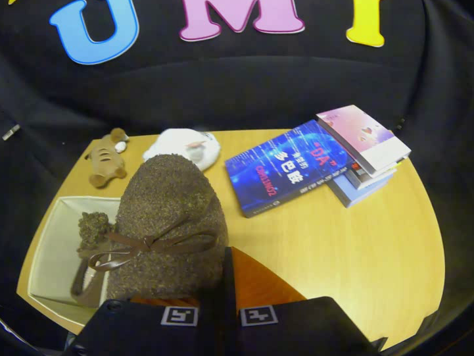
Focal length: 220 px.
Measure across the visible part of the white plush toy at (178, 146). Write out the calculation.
Real size ≈ 17.3 cm
Edge pixels: (153, 142), (219, 154)
Size in the image = sqrt((219 - 153)^2 + (154 - 142)^2) = 67 px
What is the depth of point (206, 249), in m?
0.115
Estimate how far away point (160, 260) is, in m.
0.102
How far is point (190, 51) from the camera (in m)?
0.570
